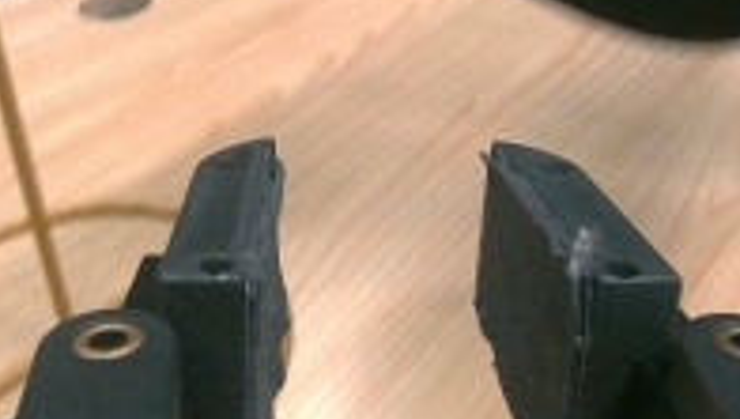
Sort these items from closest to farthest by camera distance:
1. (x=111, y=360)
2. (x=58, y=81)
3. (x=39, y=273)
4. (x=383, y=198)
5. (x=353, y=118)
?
(x=111, y=360) < (x=39, y=273) < (x=383, y=198) < (x=353, y=118) < (x=58, y=81)

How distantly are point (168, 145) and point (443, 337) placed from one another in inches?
7.10

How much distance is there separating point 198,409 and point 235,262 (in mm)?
15

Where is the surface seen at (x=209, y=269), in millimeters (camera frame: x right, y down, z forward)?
(-15, 6, 74)

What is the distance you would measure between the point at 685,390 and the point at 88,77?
43.9 centimetres

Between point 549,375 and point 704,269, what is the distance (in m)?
0.271

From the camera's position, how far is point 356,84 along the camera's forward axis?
44.9 cm

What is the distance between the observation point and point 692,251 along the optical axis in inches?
13.38

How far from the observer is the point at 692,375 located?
0.227 ft

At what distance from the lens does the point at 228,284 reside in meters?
0.073

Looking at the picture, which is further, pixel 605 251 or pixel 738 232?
pixel 738 232

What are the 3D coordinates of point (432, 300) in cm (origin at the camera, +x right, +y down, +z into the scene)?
(2.3, 3.4, 31.7)

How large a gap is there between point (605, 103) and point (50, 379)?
400mm

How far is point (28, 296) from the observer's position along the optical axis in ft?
1.036

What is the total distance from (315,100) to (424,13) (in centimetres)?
12.7

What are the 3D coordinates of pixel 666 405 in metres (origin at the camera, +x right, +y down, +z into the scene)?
(0.026, 0.017, 0.075)

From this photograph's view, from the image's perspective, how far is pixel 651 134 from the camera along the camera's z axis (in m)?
0.409

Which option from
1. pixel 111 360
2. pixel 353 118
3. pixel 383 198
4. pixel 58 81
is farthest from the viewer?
pixel 58 81

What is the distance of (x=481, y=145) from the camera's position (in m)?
0.402

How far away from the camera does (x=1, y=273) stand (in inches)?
12.84

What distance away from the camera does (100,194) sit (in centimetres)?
37.0

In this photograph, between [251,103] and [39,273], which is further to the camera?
[251,103]

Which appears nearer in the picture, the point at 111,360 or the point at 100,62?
the point at 111,360
